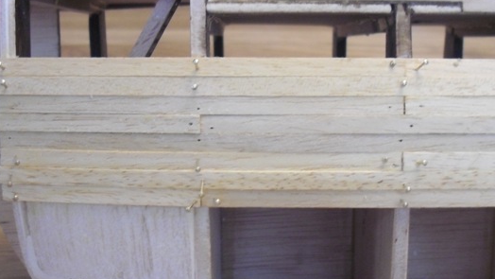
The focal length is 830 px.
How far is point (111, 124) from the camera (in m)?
0.266
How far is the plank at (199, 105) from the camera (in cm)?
26.6
